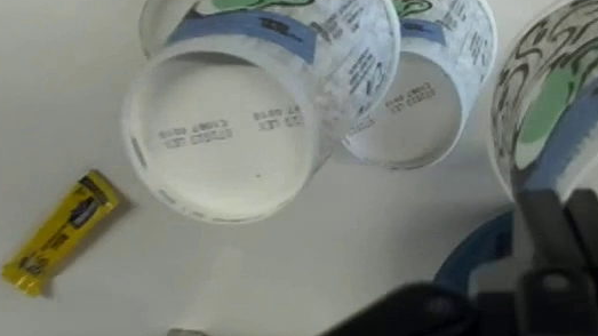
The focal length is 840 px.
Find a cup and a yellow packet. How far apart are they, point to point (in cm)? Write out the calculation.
Cup: at (270, 73), depth ≈ 24.3 cm
Yellow packet: at (92, 199), depth ≈ 53.2 cm
Difference in the image plane ≈ 17.1 cm
Depth difference = 53.2 − 24.3 = 28.9 cm
Straight-line distance = √(difference in the image plane² + depth difference²) = √(17.1² + 28.9²) = 33.6 cm
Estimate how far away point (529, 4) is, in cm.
46.5
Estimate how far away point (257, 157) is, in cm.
25.3
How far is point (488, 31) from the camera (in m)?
0.461
